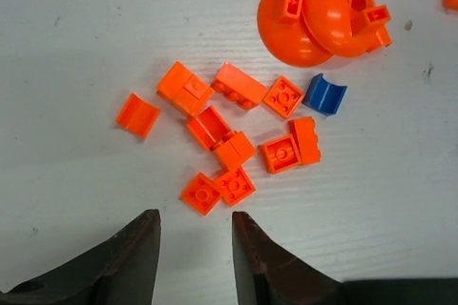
**Question:** Suppose the small orange lego at (137, 117) is centered in the frame; which way should the camera turn to center the square orange brick at (280, 152) instead, right or left?
**Answer:** Right

**Question:** Counting pixel columns from the left edge, does the blue brick at (323, 96) come after the middle column?
**Answer:** Yes

**Question:** If a card slides sideways across the lens and the small orange lego at (137, 117) is still visible after the square orange brick at (280, 152) is hidden, which side did the card come from, right or left?
**Answer:** Right

**Question:** Were the photo printed and hung upside down on a wall, which of the square orange brick at (280, 152) or the blue brick at (323, 96) would be seen nearer the floor?
**Answer:** The blue brick

